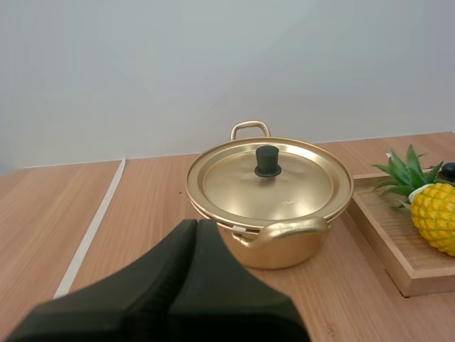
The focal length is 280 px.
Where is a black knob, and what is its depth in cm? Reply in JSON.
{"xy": [267, 162], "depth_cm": 27.6}
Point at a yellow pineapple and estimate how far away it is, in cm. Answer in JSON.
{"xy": [435, 213], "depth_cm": 25.6}
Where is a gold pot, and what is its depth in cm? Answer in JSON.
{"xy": [278, 235], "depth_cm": 19.9}
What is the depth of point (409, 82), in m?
0.465
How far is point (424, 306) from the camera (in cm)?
23.6
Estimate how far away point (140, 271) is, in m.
0.077
